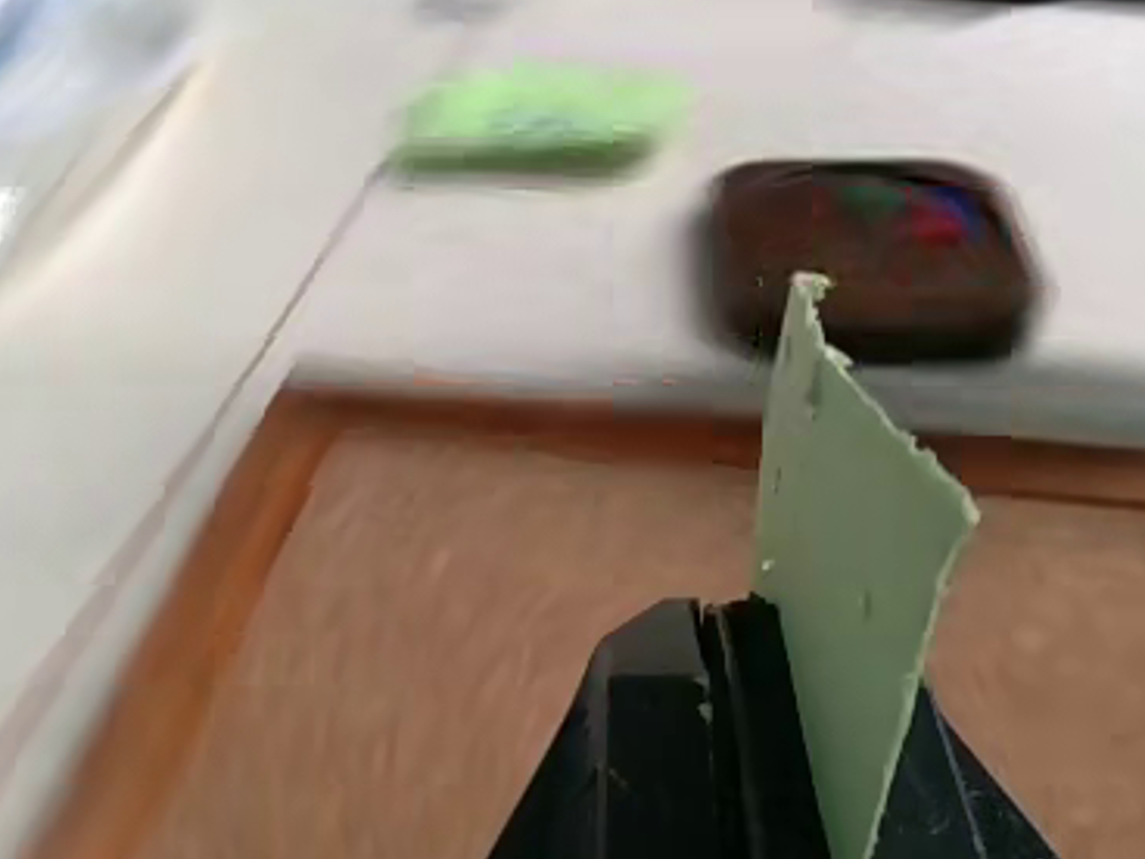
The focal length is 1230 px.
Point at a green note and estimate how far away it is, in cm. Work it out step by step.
Location: (533, 116)
Edges: (406, 119), (679, 119)
Size in the image = 679 - 406 = 273 px
Physical size ≈ 9.2 cm
Depth = focal length · physical size / size in the image = 1230 · 9.2 / 273 = 41.5 cm
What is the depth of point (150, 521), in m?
0.283
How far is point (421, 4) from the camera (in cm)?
50.4
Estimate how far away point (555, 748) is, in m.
0.077
